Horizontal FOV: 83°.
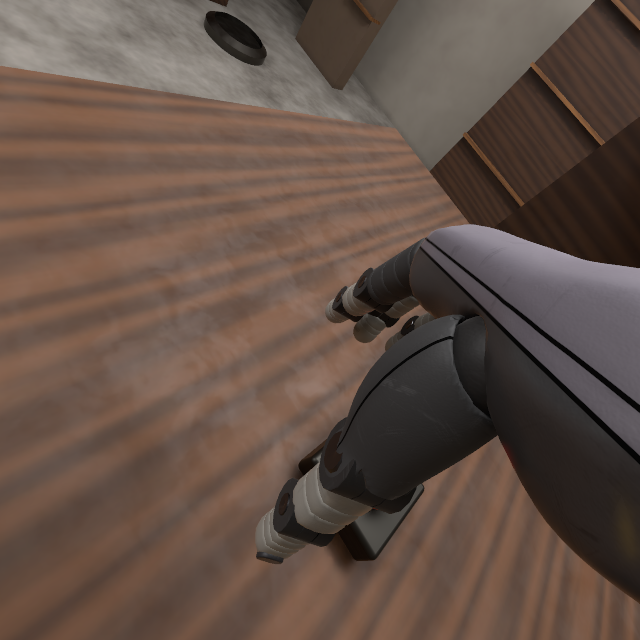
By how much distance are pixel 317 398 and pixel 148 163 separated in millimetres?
301

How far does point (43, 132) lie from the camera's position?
32.8 cm

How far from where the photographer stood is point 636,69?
6.277ft

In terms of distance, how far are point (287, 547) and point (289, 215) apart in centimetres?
40.7

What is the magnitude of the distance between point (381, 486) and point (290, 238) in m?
0.387

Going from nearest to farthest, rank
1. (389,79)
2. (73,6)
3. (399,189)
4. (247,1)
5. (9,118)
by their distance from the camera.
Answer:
(9,118) < (399,189) < (73,6) < (247,1) < (389,79)

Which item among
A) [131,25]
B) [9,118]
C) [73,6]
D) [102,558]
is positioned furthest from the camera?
[131,25]

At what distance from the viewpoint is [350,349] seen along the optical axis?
40.7 centimetres

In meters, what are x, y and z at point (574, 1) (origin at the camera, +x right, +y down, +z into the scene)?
(1.720, -2.152, 2.431)

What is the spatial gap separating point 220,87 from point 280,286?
7.403ft

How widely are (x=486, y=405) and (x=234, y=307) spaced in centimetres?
30.1

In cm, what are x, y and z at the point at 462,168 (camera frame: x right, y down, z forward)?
(103.4, -109.9, 261.0)

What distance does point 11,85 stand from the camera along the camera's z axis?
13.17 inches

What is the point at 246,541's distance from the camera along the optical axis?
25.5 cm

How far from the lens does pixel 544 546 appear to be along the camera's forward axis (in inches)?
16.61

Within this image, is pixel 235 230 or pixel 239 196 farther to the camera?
pixel 239 196

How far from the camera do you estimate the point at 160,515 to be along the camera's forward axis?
0.235m

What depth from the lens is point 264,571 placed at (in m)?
0.252

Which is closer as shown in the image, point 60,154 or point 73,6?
point 60,154

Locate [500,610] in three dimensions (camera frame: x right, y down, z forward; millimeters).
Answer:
(172, 278, 344)

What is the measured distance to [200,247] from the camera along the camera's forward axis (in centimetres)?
36.2

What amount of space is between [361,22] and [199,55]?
1.387m

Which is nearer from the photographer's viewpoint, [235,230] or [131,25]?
[235,230]
